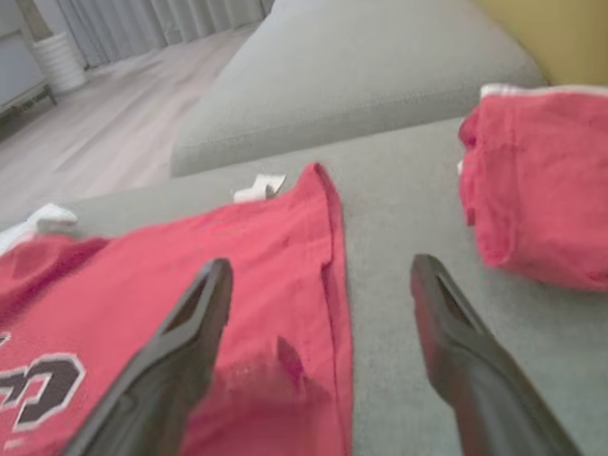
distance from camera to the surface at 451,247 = 0.8 ft
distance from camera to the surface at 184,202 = 1.3 ft
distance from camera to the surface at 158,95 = 8.0 ft
